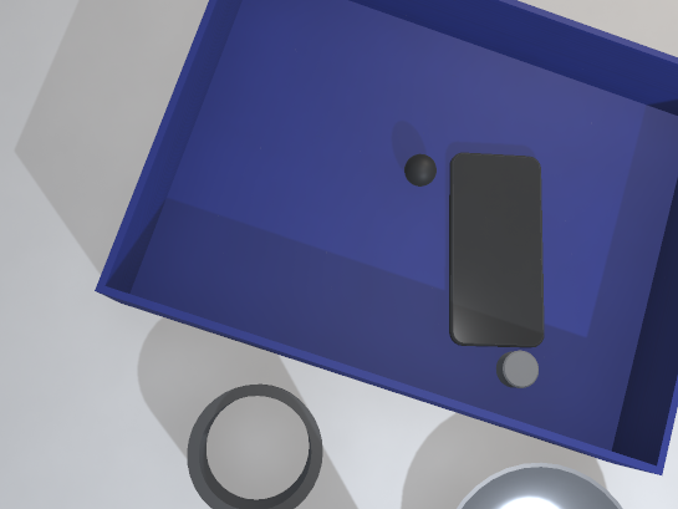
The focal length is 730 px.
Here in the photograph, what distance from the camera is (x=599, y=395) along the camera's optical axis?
1.862ft

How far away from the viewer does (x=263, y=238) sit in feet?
1.867

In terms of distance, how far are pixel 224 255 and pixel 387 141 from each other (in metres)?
0.160

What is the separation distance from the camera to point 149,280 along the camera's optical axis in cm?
55.7

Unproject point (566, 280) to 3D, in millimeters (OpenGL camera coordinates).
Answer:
(183, -21, -581)

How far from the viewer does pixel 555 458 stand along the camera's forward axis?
55.9cm

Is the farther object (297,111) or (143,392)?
(297,111)

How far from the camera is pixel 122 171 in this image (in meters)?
0.573

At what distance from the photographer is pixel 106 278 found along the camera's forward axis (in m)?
0.484

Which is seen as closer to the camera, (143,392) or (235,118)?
(143,392)

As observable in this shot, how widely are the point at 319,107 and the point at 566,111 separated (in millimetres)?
207

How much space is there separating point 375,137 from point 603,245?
0.677ft

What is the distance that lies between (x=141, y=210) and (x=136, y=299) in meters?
0.065

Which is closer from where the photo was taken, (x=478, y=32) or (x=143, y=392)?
(x=143, y=392)

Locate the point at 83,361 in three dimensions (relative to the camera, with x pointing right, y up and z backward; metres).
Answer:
(-0.189, -0.079, -0.546)

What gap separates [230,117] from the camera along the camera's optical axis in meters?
0.584

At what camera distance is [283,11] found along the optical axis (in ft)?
1.977

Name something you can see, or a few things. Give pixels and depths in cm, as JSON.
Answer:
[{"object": "phone", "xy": [495, 250], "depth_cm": 57.3}, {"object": "ball", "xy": [419, 169], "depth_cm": 56.2}, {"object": "cylinder", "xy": [518, 368], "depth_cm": 54.6}]
